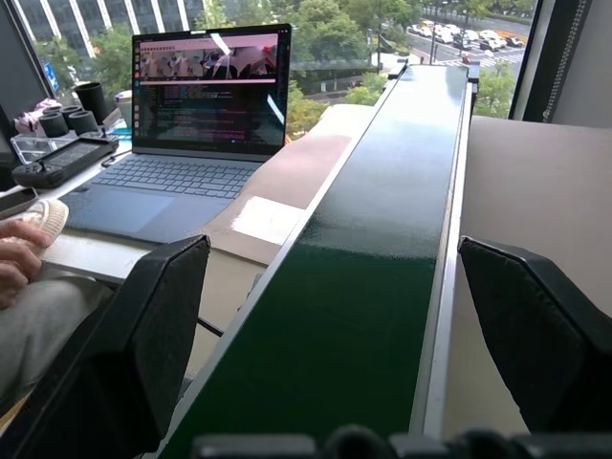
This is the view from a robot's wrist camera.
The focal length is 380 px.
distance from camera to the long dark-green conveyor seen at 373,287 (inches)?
6.1 in.
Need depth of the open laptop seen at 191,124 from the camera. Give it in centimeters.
64.4 cm.
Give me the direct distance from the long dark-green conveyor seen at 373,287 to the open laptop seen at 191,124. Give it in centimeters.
57.5 cm.
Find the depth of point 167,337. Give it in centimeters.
7.3 cm.
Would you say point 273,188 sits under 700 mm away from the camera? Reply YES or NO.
YES.
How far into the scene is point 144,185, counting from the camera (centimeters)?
57.5 cm.
